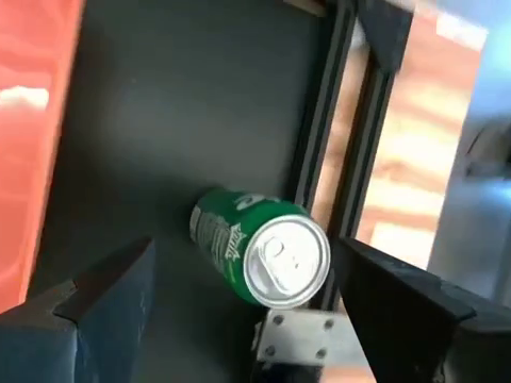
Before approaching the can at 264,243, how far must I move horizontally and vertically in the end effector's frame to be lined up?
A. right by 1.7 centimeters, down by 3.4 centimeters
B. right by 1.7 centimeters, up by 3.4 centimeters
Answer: A
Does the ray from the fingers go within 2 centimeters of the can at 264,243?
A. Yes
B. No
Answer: B
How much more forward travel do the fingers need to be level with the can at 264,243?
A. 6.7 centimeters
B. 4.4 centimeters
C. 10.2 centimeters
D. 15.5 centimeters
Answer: A
